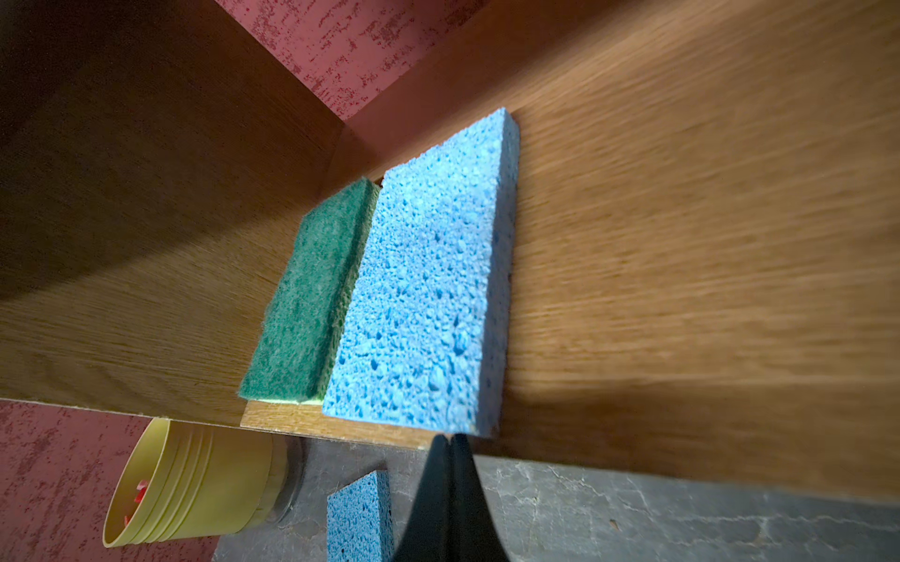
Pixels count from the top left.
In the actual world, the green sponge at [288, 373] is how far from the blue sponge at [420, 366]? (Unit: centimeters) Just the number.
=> 7.7
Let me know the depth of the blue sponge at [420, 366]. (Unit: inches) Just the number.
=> 4.1
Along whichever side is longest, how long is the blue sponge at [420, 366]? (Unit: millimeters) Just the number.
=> 115
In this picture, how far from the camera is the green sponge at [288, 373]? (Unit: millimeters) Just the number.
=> 146
